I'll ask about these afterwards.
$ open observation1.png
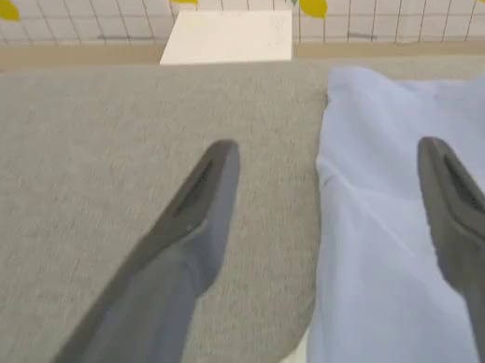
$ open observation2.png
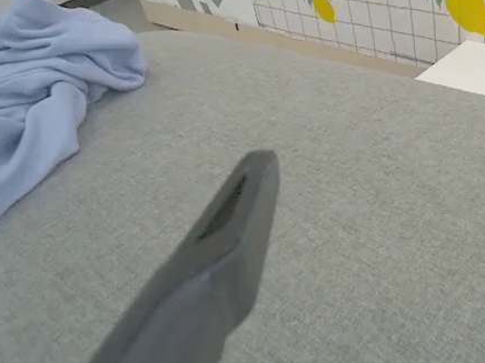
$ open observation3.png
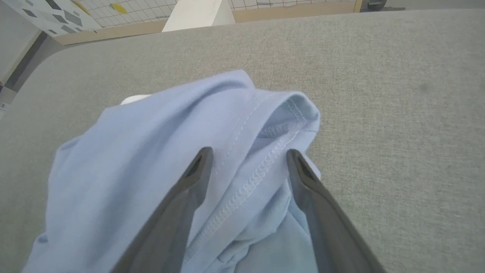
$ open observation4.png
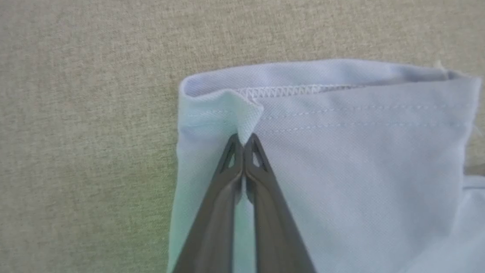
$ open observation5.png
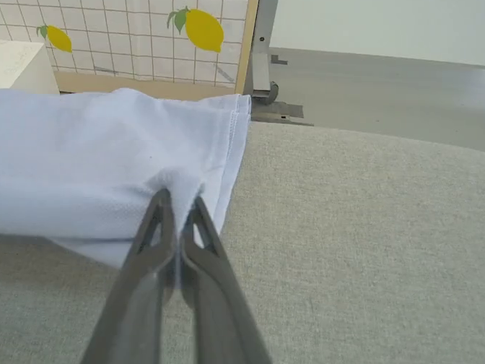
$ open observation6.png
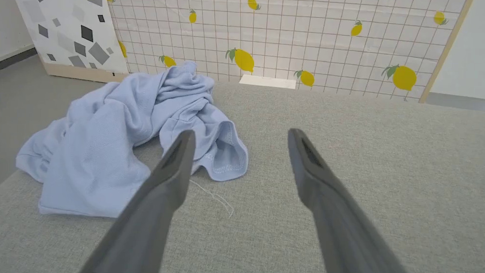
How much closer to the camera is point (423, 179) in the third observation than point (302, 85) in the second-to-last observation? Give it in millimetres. 874 mm
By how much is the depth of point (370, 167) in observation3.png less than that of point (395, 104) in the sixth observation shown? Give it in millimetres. 257 mm
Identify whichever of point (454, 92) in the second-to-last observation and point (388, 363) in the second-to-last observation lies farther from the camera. point (454, 92) in the second-to-last observation
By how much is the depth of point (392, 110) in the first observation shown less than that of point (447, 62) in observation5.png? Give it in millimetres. 671 mm
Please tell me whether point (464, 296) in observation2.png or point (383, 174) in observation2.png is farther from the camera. point (383, 174) in observation2.png
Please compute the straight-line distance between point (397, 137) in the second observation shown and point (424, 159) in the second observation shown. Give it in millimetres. around 29 mm
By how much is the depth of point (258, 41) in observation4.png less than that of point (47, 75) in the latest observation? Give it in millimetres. 1171 mm
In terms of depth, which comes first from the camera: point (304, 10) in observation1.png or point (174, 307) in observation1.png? point (174, 307) in observation1.png
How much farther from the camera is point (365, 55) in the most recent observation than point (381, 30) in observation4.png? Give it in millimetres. 710 mm
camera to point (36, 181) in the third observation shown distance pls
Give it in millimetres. around 246 mm
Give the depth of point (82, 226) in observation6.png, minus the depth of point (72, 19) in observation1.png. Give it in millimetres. -688 mm
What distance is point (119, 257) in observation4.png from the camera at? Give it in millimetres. around 103 mm
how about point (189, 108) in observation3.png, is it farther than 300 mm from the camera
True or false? false
